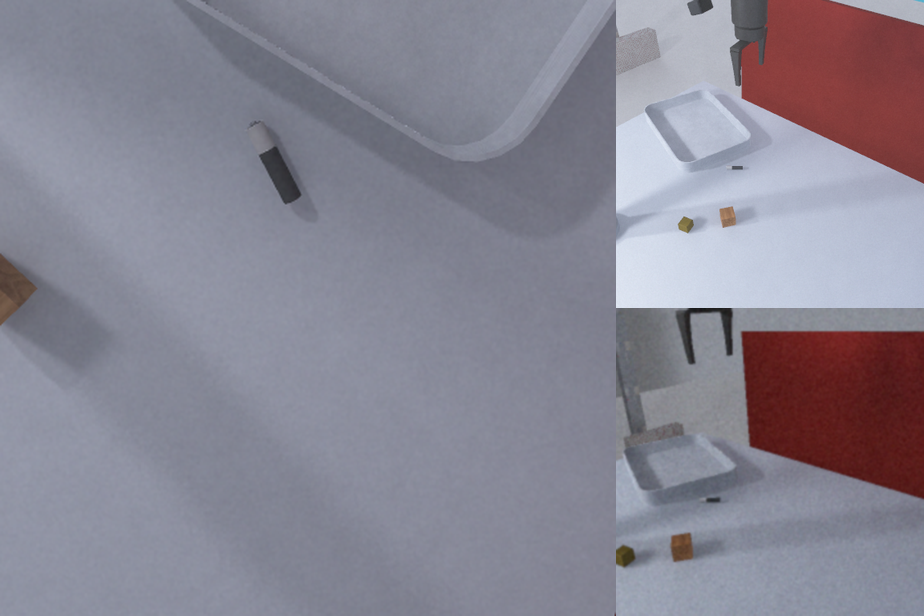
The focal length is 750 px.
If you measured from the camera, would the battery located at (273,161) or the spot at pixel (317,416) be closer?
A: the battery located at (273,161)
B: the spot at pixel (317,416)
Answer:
A
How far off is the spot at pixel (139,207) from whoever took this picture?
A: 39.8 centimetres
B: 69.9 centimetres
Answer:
A
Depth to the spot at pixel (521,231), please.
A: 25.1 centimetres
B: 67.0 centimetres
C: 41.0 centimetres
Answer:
C
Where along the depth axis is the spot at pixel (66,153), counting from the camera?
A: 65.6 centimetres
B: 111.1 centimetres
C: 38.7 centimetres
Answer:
C
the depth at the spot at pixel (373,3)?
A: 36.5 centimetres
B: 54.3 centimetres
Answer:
A
